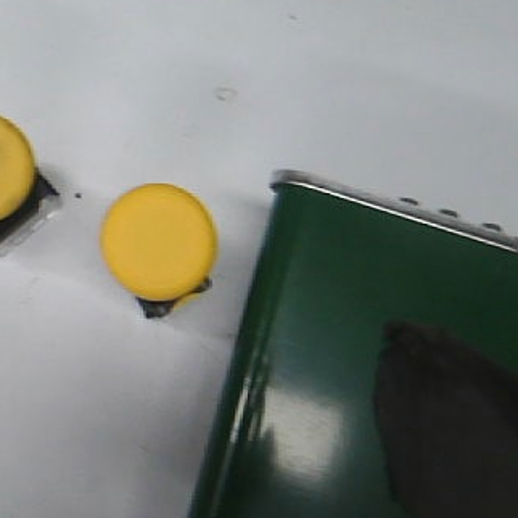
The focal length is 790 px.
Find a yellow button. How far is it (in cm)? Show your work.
Position in the image: (156, 230)
Opposite edges: (133, 191), (185, 294)
Apparent size = √((185 - 133)² + (294 - 191)²) = 115 px
True size ≈ 3.8 cm
Depth = focal length · true size / apparent size = 790 · 3.8 / 115 = 26.1 cm
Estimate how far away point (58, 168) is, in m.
0.336
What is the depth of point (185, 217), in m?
0.256
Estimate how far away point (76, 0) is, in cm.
35.2
